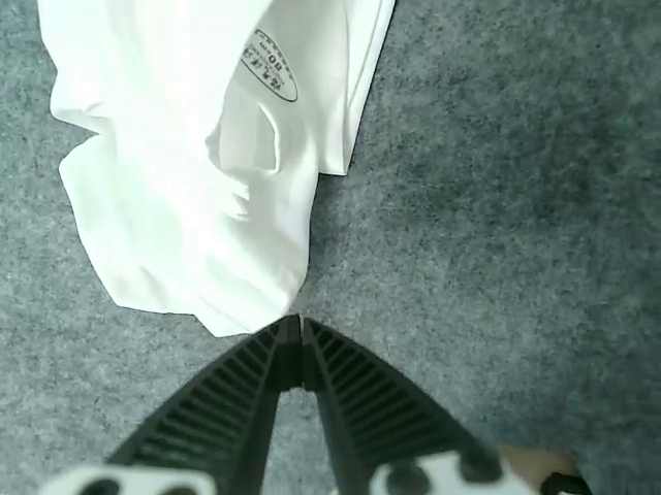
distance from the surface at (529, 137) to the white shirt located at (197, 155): 130mm
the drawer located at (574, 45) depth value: drawer not found
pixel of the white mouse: white mouse not visible
